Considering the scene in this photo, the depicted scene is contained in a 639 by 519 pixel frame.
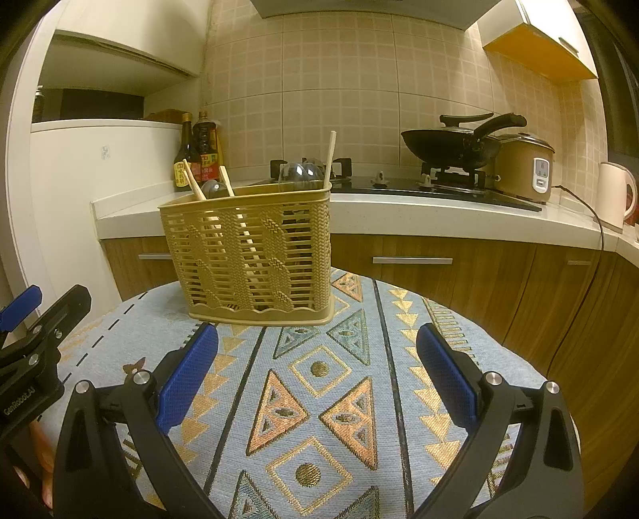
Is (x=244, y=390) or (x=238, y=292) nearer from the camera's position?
(x=244, y=390)

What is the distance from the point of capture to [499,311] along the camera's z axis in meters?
0.420

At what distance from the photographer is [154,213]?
376 mm

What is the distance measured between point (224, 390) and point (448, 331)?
229 mm

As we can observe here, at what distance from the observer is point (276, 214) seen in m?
0.209

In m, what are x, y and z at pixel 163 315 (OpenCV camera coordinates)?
(-0.208, 0.074, 0.277)

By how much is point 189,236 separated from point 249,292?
8.6 centimetres

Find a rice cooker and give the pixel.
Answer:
[523, 168]

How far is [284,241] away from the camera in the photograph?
221 mm

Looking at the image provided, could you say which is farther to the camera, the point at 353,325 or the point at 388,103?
the point at 388,103

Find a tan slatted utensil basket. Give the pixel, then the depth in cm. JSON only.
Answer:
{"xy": [251, 255], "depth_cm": 22.8}

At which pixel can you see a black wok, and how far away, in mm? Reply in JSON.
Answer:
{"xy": [451, 145], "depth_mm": 488}

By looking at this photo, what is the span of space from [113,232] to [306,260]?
0.480 metres

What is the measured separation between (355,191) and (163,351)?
38.8 centimetres

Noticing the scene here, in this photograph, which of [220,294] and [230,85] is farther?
[230,85]

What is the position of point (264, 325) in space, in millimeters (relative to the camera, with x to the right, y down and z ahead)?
(-59, 72, 260)

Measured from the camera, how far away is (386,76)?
708 millimetres

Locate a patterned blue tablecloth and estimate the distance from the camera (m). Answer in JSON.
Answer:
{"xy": [319, 379], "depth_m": 0.193}

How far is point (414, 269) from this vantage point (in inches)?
15.49

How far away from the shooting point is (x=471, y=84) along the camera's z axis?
0.663m

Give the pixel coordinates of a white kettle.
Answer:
[615,191]

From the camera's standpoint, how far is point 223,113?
2.639ft
